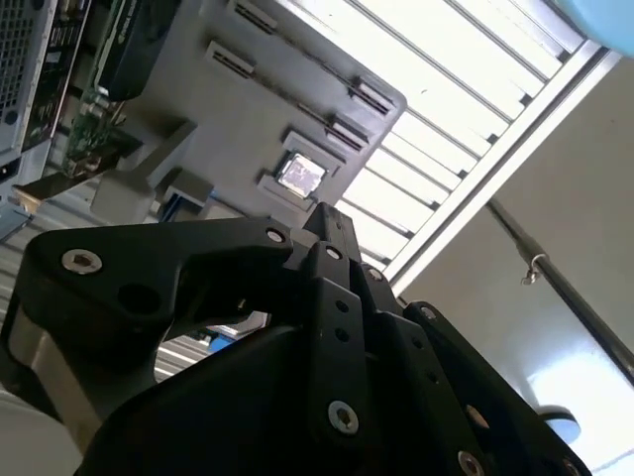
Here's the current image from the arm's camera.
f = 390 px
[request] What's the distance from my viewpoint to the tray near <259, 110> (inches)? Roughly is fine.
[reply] 13in
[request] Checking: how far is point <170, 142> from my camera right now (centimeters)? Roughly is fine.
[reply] 29cm
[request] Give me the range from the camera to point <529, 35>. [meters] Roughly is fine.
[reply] 0.31m
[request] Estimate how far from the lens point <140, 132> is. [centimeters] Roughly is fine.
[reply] 34cm
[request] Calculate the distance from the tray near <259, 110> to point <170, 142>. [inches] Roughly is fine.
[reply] 3in
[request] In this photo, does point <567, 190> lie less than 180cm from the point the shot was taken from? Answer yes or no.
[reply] yes
